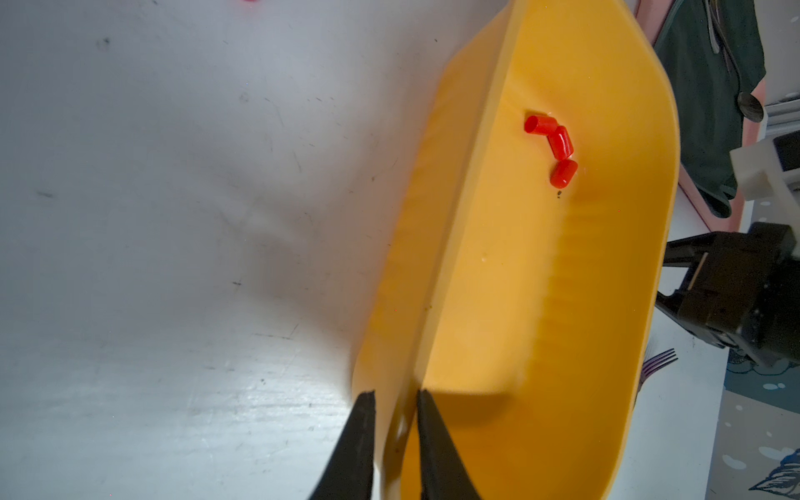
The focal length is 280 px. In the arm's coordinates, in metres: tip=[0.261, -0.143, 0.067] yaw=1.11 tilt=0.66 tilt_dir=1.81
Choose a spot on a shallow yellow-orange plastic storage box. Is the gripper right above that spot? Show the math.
Shallow yellow-orange plastic storage box: at (605, 303)
Where the gripper would land: (395, 403)
Gap right in the image ≈ 0.161 m
Gap up in the image ≈ 0.008 m
Image right, in the arm's axes = (cos(yaw), sin(yaw)) = (cos(1.11), sin(1.11)) = (0.445, 0.896)
Image up, in the arm's axes = (-sin(yaw), cos(yaw)) = (-0.896, 0.445)
Move = gap right × image right + gap up × image up = 0.161 × (0.445, 0.896) + 0.008 × (-0.896, 0.445) = (0.064, 0.148) m
Goal = tip + move = (0.261, -0.143) + (0.064, 0.148) = (0.325, 0.005) m
Distance to move = √(0.064² + 0.148²) = 0.161 m
Lined up (within 0.02 m)? 0.161 ≥ 0.02, so no
